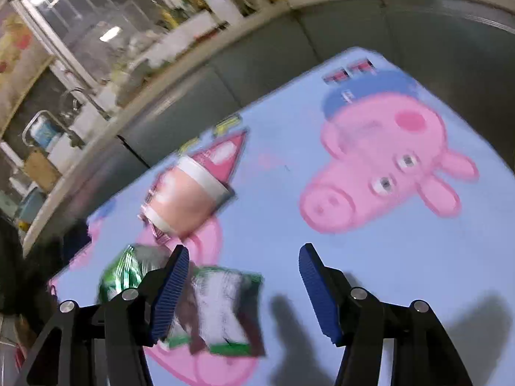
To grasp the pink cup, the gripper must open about eighty-three millimetres.
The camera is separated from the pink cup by two hundred thirty-six millimetres.
